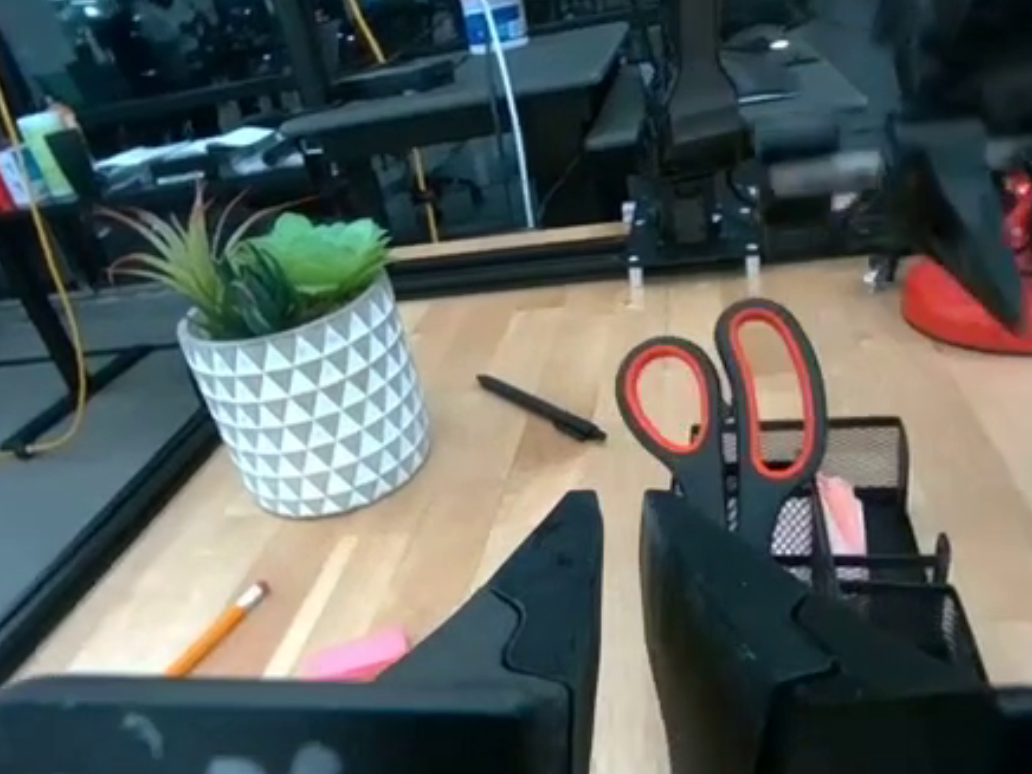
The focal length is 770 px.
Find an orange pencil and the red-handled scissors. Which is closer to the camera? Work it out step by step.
Orange pencil: at (252, 597), depth ≈ 41.8 cm
Red-handled scissors: at (687, 455), depth ≈ 28.0 cm
Depths: 28.0 < 41.8
Answer: red-handled scissors
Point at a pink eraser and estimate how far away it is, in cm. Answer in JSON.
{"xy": [356, 659], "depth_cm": 36.7}
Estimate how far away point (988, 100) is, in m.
0.29
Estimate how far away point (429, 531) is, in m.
0.45
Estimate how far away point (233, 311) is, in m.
0.43
